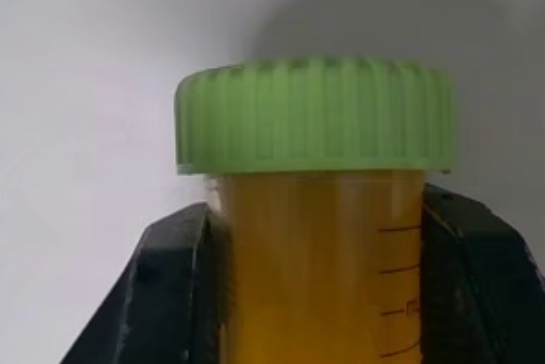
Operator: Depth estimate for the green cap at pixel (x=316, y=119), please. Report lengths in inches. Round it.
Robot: 3 inches
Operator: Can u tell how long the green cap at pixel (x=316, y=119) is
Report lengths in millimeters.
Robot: 33 millimeters
